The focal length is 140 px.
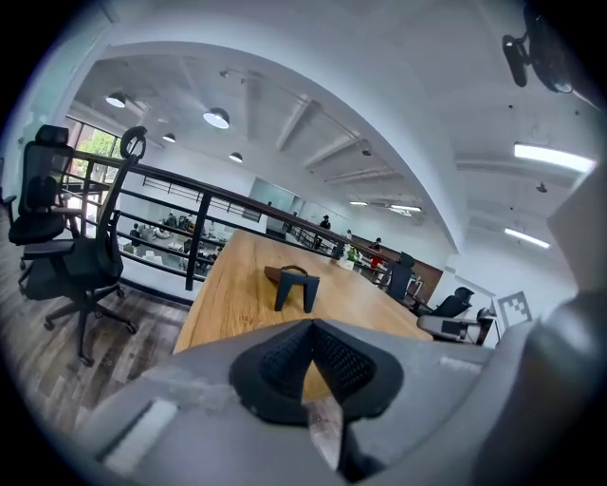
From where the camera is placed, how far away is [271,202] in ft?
19.827

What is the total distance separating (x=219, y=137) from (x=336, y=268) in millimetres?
6059

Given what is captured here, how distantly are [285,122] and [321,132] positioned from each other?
113.7 cm

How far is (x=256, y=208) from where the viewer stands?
3.310 feet

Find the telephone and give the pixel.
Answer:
(296, 284)

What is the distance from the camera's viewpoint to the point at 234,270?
0.417 meters

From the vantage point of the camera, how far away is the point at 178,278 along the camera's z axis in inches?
38.84

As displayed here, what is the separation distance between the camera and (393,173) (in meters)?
3.221

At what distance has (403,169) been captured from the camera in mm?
1497

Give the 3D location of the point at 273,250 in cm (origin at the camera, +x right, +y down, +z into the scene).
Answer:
(-18.6, 2.5, 78.6)

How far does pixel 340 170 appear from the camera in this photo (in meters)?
4.860

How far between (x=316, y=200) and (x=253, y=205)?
223.15 inches

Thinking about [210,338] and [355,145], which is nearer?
[210,338]

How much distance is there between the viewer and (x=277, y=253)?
0.752 meters

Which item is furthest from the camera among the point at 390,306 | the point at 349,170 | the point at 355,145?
the point at 349,170

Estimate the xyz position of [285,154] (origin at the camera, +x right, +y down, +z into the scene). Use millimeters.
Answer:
(-853, -3719, 5213)

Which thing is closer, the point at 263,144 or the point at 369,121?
the point at 369,121

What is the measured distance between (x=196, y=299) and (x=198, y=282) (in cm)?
114.1
